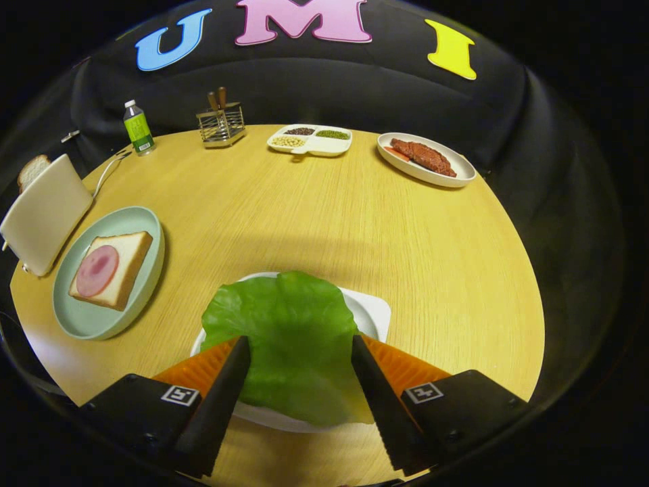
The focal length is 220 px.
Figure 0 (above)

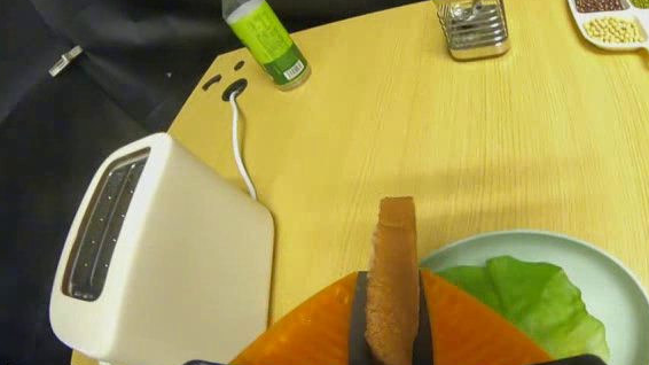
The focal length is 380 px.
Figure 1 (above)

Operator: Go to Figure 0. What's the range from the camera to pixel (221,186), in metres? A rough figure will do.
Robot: 0.31 metres
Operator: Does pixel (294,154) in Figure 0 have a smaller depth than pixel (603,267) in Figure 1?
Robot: nope
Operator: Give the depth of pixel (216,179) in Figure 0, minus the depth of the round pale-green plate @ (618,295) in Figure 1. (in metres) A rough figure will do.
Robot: 0.13 metres
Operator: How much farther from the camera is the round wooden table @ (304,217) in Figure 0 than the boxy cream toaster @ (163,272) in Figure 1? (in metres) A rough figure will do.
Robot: 0.04 metres
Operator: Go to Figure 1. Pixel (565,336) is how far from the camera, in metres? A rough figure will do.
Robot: 0.18 metres
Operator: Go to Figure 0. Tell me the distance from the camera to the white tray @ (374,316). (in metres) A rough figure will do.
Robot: 0.18 metres
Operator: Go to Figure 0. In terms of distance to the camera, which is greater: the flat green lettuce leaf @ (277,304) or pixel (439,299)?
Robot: pixel (439,299)
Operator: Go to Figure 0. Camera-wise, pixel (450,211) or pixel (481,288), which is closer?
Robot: pixel (481,288)
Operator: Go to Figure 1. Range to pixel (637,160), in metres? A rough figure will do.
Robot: 0.24 metres
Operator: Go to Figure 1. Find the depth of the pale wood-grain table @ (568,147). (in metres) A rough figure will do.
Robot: 0.28 metres
